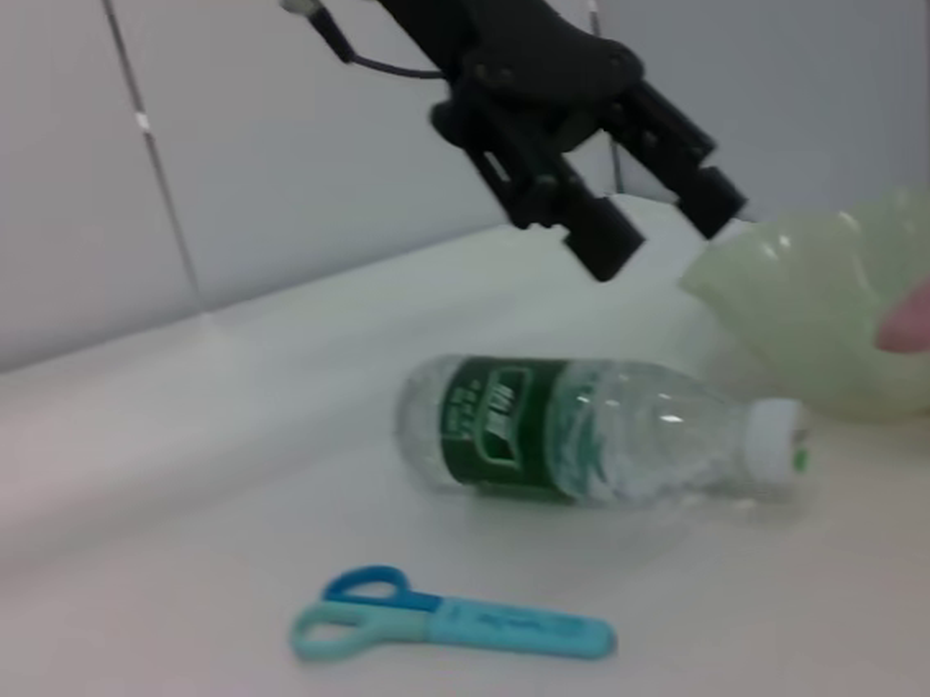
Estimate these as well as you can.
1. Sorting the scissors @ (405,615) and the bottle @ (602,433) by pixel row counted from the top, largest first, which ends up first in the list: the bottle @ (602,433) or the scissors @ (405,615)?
the scissors
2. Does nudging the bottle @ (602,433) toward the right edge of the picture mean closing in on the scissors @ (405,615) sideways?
no
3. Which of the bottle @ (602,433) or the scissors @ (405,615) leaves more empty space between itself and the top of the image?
the scissors
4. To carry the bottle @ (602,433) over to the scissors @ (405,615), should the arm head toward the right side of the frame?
no
